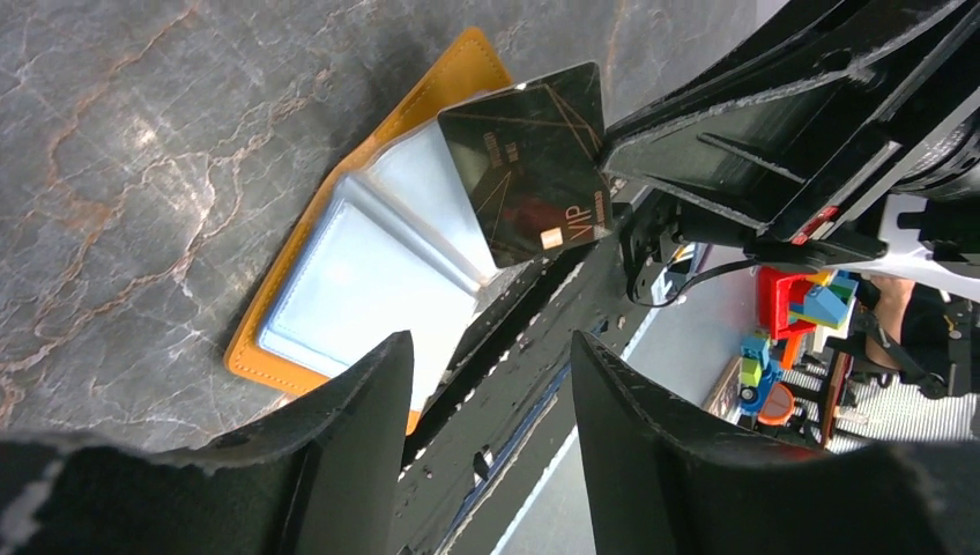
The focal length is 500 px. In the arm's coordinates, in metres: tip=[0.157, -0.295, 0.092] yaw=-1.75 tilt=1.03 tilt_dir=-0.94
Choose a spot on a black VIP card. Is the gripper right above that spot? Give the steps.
Black VIP card: pixel (521, 133)
Where the gripper would land: (350, 301)
Offset right in the picture ≈ 0.032 m
Offset up in the picture ≈ 0.063 m
Picture right, in the arm's axes = (cos(yaw), sin(yaw)) = (cos(-1.75), sin(-1.75)) = (-0.178, -0.984)
Picture up, in the arm's axes = (-sin(yaw), cos(yaw)) = (0.984, -0.178)
Move = offset right × picture right + offset up × picture up = 0.032 × (-0.178, -0.984) + 0.063 × (0.984, -0.178) = (0.056, -0.043) m
Goal = tip + move = (0.157, -0.295) + (0.056, -0.043) = (0.213, -0.338) m
Length of the move = √(0.056² + (-0.043)²) = 0.071 m
Lined up (within 0.02 m)? 0.071 ≥ 0.02, so no
